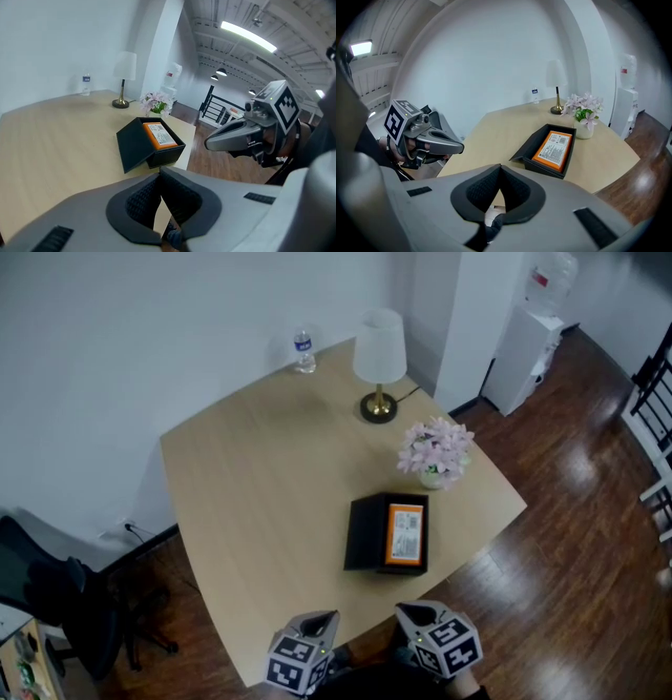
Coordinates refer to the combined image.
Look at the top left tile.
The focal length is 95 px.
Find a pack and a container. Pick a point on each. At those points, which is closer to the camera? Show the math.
Pack: at (160, 135), depth ≈ 35.3 cm
Container: at (168, 154), depth ≈ 30.3 cm
Depths: 30.3 < 35.3
Answer: container
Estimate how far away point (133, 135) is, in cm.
34.4
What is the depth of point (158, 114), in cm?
53.0
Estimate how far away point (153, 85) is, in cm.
139.0
